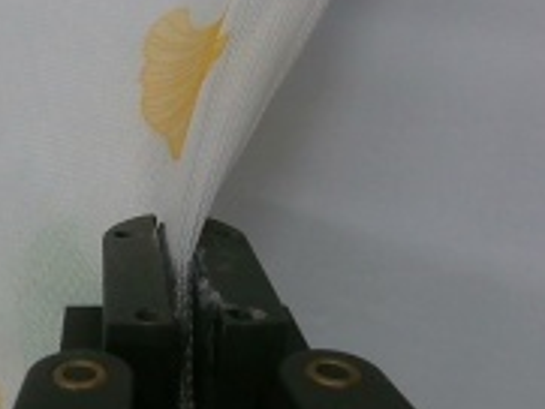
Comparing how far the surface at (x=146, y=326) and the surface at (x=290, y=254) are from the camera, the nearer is the surface at (x=146, y=326).
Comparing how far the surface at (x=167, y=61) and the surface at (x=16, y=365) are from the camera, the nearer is the surface at (x=16, y=365).
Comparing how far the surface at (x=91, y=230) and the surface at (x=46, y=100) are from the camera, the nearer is the surface at (x=91, y=230).
